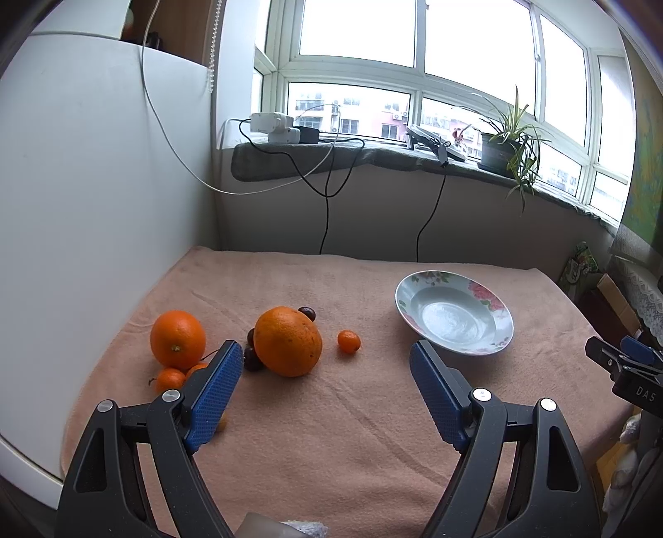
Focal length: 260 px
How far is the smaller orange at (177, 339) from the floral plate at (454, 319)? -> I get 348 mm.
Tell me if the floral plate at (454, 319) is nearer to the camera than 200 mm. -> no
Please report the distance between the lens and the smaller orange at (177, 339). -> About 210 mm.
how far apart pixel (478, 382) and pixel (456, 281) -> The distance is about 183 mm.
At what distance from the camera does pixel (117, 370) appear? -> 209 mm from the camera.
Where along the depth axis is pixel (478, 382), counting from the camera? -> Close to 236 mm.
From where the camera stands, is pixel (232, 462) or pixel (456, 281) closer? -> That would be pixel (232, 462).
